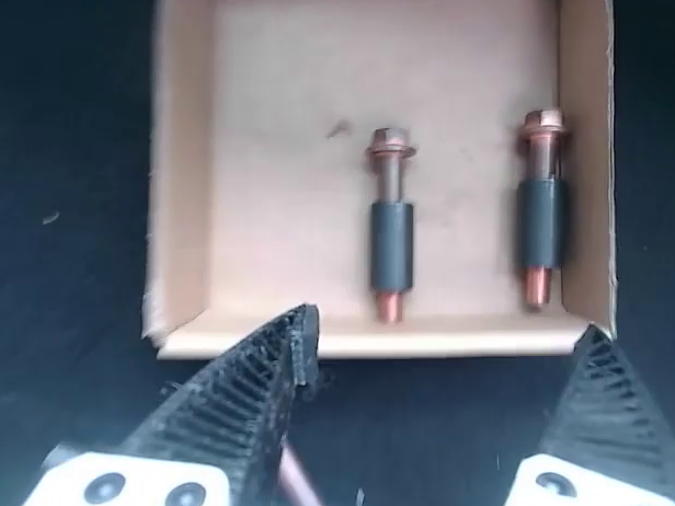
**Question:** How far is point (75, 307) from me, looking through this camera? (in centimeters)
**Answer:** That's 22.8 centimeters.

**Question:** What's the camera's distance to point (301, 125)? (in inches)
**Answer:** Roughly 8.7 inches.

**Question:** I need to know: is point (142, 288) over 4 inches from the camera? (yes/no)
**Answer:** yes

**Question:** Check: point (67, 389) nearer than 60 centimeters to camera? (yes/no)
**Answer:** yes

